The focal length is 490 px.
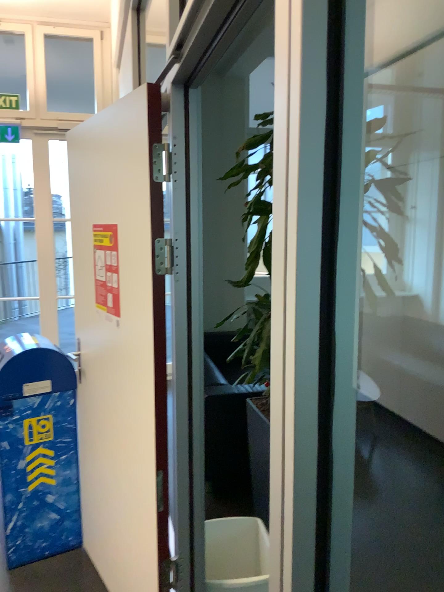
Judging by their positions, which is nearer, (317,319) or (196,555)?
(317,319)

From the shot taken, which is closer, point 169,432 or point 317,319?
point 317,319

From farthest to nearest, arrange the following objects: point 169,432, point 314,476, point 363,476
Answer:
1. point 363,476
2. point 169,432
3. point 314,476

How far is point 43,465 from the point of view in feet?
7.87

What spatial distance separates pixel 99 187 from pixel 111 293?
429mm

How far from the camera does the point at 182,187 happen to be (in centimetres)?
156

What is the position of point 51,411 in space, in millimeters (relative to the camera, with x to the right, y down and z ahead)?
(-829, 595, 2391)

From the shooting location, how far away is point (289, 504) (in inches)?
25.6

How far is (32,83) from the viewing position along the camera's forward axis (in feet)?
15.0

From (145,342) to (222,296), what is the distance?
313 cm

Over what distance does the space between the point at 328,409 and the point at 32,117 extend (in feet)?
15.7

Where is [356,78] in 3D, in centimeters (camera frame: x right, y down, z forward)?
(17, -26, 61)

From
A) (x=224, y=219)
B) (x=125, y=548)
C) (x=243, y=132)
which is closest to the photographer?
(x=125, y=548)

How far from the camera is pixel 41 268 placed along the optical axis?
489 centimetres

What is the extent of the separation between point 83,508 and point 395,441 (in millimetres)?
2405

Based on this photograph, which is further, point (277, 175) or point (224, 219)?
point (224, 219)

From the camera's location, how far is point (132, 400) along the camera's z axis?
1791mm

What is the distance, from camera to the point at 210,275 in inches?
190

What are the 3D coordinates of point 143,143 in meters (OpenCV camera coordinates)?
(-0.25, -0.48, 1.60)

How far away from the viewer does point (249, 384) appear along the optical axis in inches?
106

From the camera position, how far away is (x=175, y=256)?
161 centimetres

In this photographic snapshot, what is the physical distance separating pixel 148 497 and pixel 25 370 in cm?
97

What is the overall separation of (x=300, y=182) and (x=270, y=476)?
1.34 ft
